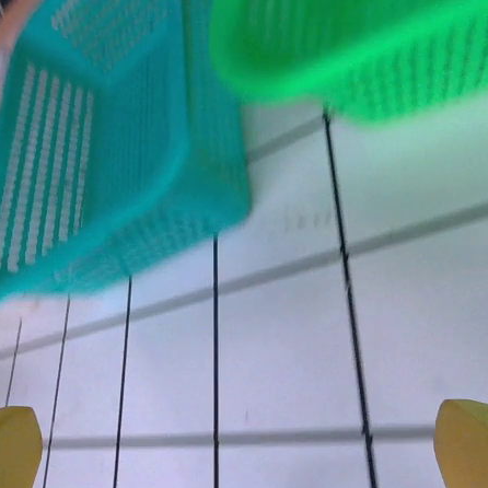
To put the teal basket located at 117,166 dead centre, is aiming the camera a bit more to the left the correct fix? yes
Sweeping sideways from the photo's centre, which direction gets you to the edge without ever passing the teal basket located at 117,166, right or left? right
